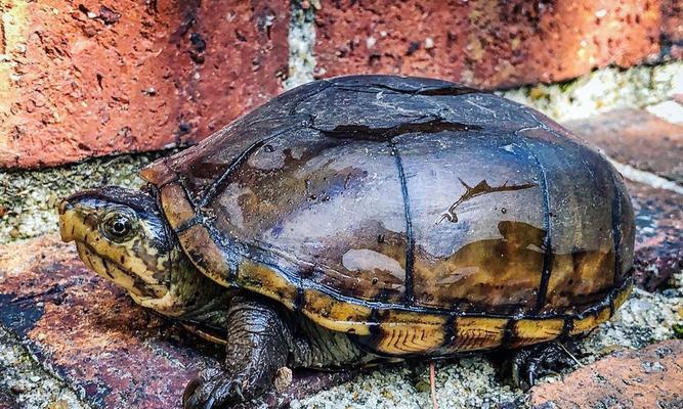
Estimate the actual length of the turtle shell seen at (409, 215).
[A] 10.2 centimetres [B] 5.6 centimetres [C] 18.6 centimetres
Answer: A
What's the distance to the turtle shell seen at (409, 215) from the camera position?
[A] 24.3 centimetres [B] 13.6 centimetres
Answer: A
